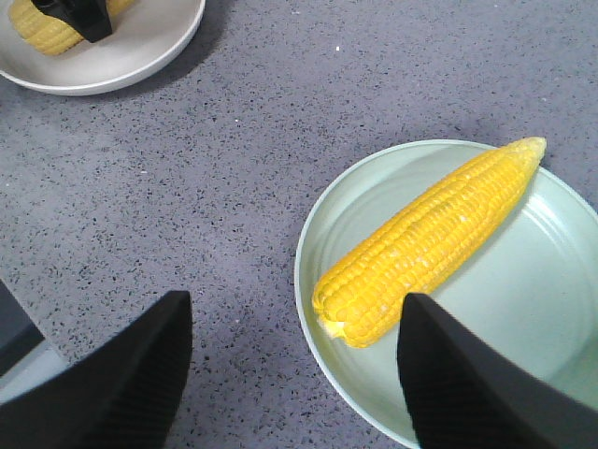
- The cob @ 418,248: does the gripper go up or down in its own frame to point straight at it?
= down
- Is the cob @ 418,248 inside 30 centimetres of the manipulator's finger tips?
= Yes
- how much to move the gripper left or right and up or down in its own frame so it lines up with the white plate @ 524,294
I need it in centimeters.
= right 14.1, down 8.3
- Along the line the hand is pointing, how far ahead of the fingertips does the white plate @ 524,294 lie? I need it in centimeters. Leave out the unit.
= 14.7
